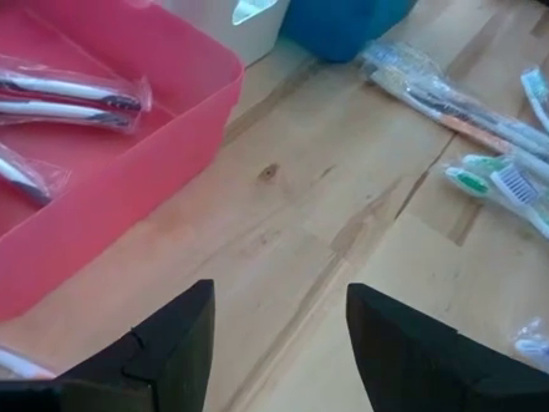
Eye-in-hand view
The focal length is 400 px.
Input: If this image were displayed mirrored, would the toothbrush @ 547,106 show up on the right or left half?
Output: Left
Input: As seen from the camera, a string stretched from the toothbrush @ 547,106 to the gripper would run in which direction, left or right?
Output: Left
